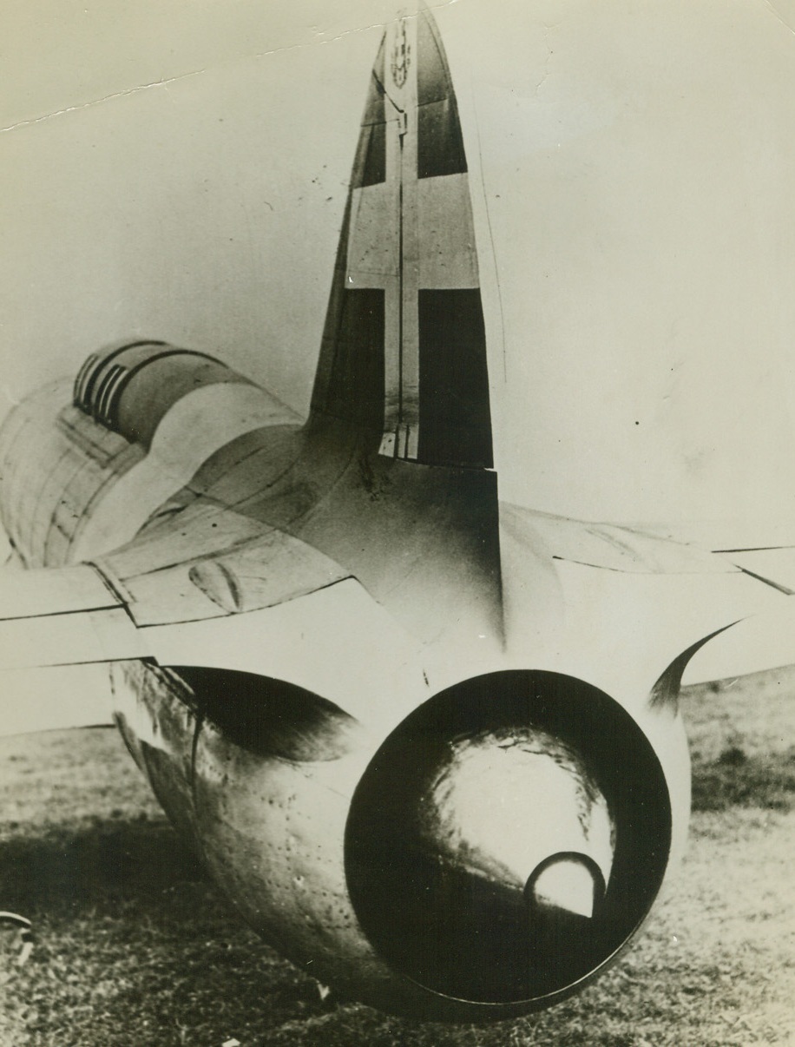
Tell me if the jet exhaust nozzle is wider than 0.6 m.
Yes.

